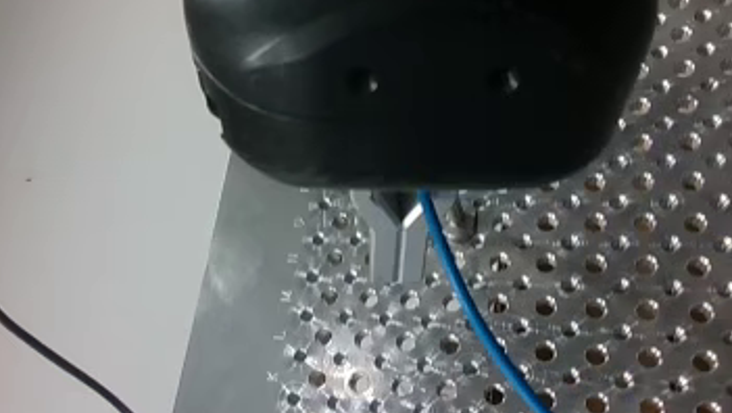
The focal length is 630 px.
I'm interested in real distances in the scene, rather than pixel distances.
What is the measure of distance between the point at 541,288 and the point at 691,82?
121mm

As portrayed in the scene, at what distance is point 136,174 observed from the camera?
3.542 ft

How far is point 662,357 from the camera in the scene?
0.844 ft

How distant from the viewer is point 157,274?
977mm

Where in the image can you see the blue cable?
(491, 351)

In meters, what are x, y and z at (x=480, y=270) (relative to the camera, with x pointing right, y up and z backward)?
(0.052, -0.029, -0.291)

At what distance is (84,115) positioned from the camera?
118.7 centimetres

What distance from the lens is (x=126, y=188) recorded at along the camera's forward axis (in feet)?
3.517

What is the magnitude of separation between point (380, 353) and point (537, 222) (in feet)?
0.307

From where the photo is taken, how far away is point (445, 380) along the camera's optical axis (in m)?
0.276

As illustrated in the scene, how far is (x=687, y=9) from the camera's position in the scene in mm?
319

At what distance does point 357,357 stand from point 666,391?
12.8 centimetres

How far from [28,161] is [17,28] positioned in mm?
360

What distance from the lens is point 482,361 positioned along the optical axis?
274 mm

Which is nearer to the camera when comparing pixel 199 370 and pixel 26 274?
pixel 199 370

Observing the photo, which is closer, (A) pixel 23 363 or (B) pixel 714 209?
(B) pixel 714 209

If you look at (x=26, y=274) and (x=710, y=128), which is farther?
(x=26, y=274)

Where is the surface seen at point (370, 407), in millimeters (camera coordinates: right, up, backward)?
(2, -90, -280)
